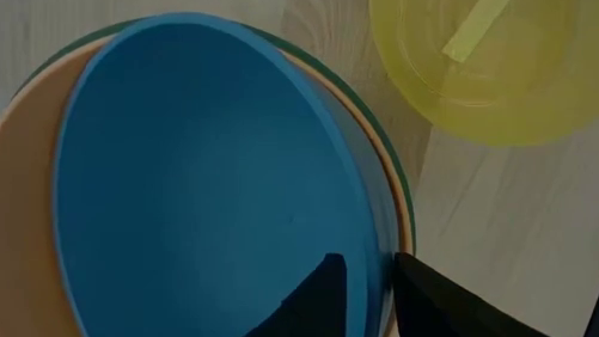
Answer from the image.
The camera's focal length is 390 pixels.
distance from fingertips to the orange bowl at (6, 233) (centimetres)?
14.7 cm
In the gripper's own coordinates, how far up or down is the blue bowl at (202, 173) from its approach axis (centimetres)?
up: 1.3 cm
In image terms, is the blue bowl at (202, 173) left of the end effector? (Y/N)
Y
